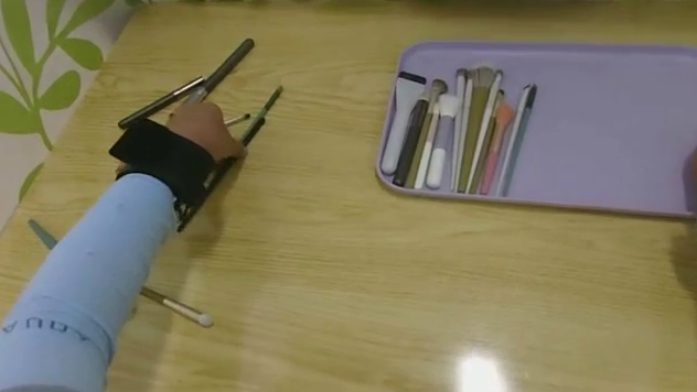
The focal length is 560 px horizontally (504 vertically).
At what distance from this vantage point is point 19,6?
53.7 centimetres

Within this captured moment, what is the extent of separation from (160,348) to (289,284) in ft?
0.406

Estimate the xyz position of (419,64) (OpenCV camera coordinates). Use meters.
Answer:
(0.075, -0.158, 0.603)

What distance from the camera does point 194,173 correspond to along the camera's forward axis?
1.463 ft

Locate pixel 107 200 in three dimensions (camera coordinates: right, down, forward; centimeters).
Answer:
(-16.9, 0.3, 37.9)

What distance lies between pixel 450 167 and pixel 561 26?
10.28 inches

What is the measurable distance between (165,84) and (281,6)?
0.190m

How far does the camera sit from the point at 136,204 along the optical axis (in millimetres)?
385

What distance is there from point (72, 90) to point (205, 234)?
28.4cm

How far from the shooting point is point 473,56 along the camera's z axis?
0.607m

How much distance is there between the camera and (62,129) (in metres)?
0.627

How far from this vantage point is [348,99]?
60.6cm

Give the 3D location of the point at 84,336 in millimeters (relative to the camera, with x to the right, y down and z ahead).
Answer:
(-151, 90, 310)

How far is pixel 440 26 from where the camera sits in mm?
654

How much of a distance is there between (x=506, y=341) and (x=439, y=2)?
17.87 inches

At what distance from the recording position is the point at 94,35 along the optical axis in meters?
0.664

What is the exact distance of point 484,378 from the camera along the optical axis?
1.372 ft
